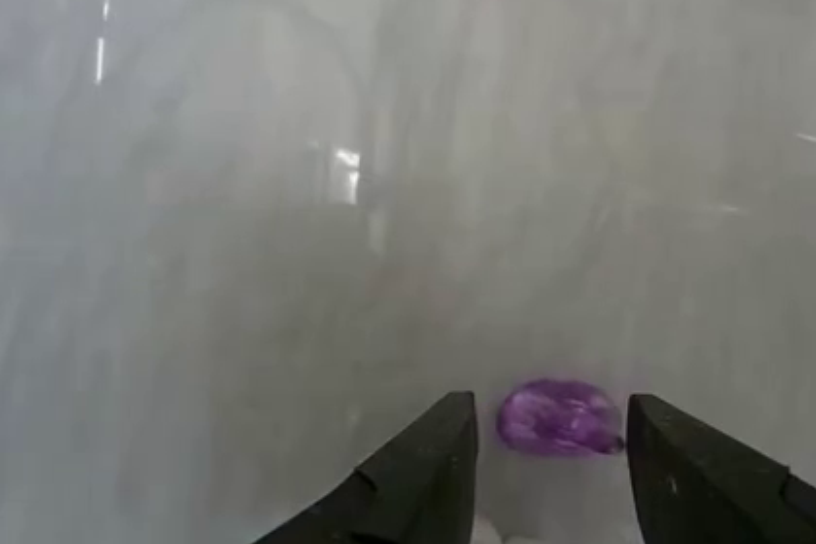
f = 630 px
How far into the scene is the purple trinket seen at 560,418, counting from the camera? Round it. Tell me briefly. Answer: Roughly 11 cm.
